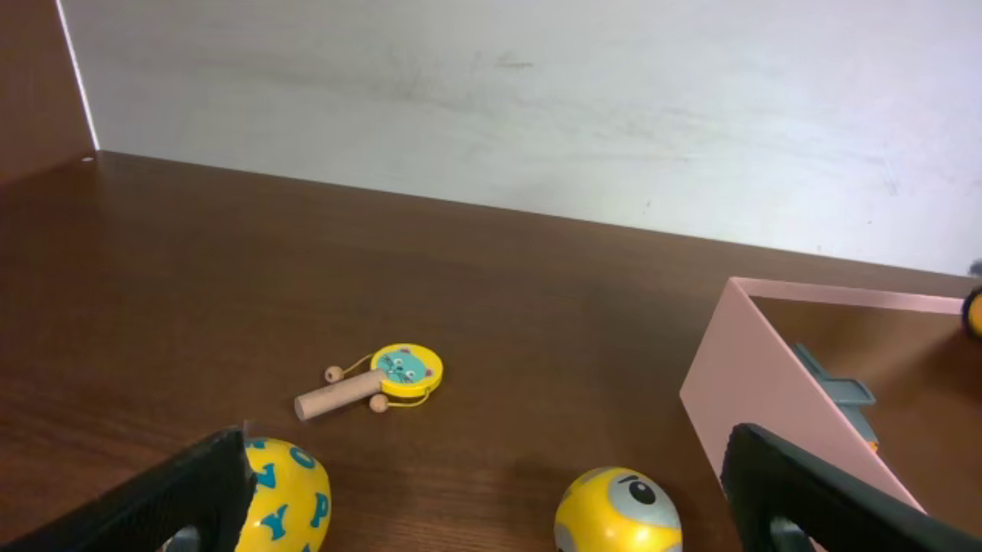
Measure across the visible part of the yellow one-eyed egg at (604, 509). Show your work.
Actual size ≈ 5.3 cm
Opposite edges: (557, 509), (675, 509)
Apparent size = 675 − 557 = 118 px
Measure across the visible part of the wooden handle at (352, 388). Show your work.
Actual size ≈ 5.7 cm
Opposite edges: (297, 410), (384, 377)
Apparent size = √((384 − 297)² + (410 − 377)²) = 93 px
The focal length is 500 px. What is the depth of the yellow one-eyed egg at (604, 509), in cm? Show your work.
Distance = focal length × actual size / apparent size = 500 × 5.3 / 118 = 22.5 cm
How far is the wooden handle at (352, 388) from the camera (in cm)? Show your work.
Distance = focal length × actual size / apparent size = 500 × 5.7 / 93 = 30.6 cm
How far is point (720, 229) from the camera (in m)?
0.615
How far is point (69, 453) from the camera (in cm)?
26.9
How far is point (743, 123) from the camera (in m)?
0.550
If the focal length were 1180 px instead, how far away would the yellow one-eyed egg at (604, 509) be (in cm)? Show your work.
Distance = focal length × actual size / apparent size = 1180 × 5.3 / 118 = 53.0 cm
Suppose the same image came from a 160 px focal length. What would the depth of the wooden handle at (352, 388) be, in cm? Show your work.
Distance = focal length × actual size / apparent size = 160 × 5.7 / 93 = 9.8 cm
